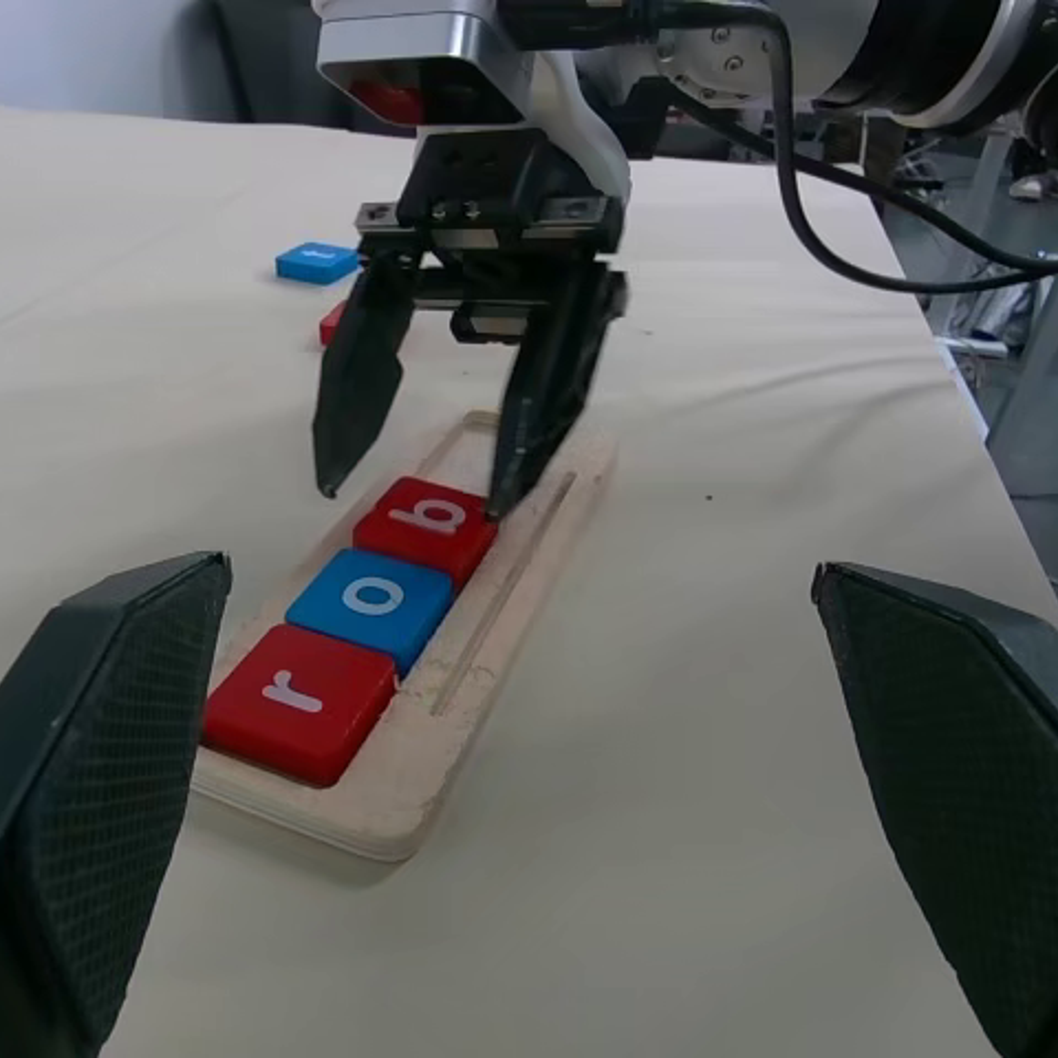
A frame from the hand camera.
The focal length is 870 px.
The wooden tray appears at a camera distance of 14.6cm.
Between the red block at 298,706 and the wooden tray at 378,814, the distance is 2.6cm.
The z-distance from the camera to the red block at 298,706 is 16.0cm.
